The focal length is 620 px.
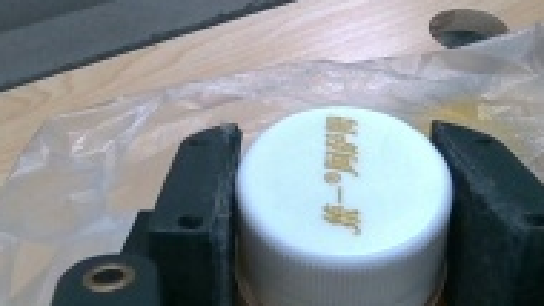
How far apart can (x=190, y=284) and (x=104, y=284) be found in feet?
0.03

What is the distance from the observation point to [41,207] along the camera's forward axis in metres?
0.18

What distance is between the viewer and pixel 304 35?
15.40 inches

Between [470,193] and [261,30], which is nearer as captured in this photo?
[470,193]

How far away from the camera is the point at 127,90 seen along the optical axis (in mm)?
359

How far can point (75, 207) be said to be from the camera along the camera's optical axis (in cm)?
19.6

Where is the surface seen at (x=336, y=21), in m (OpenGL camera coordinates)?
(0.042, 0.085, -0.400)

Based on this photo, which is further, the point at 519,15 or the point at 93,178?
the point at 519,15

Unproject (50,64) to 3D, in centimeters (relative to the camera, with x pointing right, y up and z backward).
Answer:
(-48.7, 19.5, -135.1)

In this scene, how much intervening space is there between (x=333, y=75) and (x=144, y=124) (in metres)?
0.07

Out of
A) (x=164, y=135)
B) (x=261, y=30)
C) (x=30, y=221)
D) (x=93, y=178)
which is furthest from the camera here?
(x=261, y=30)

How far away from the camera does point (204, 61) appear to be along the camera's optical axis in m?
0.38

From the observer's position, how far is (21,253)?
17.2cm

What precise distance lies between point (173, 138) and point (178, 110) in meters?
0.01

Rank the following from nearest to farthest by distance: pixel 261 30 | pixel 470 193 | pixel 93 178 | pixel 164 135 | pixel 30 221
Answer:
pixel 470 193 < pixel 30 221 < pixel 93 178 < pixel 164 135 < pixel 261 30

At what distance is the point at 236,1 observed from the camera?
4.935 ft

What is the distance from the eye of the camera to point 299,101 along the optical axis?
23.3cm

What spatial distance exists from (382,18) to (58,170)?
0.27 meters

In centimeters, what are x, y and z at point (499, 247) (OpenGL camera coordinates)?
(2.7, -1.1, -7.4)

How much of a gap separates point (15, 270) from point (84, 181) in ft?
0.14

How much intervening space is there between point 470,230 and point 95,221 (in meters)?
0.14

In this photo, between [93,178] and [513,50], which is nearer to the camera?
[93,178]

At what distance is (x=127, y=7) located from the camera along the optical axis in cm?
150.0
